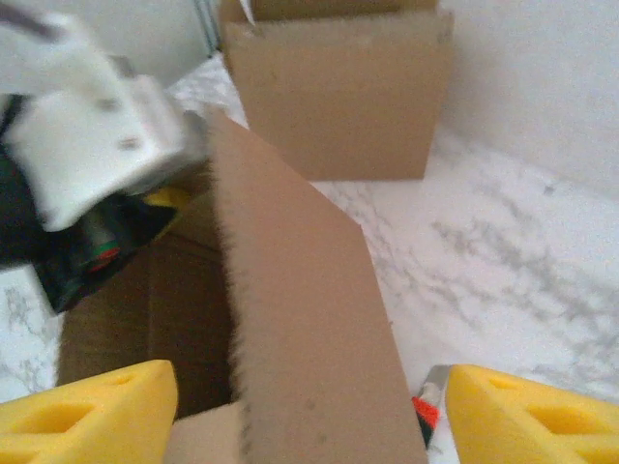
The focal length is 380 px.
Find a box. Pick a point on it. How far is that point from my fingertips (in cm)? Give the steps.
Where the fingertips would meet: pixel (311, 382), depth: about 9.3 cm
Box: pixel (340, 79), depth: about 40.6 cm
Ahead = object depth - fingertip depth = 40.6 - 9.3 = 31.3 cm
Right of the fingertips: about 3.3 cm
Down from the fingertips: about -20.3 cm
Distance = sqrt(ahead^2 + right^2 + down^2) = sqrt(31.3^2 + 3.3^2 + (-20.3)^2) = 37.5 cm
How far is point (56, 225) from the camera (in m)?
0.179
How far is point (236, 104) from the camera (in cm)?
67.3
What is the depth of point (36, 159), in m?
0.176
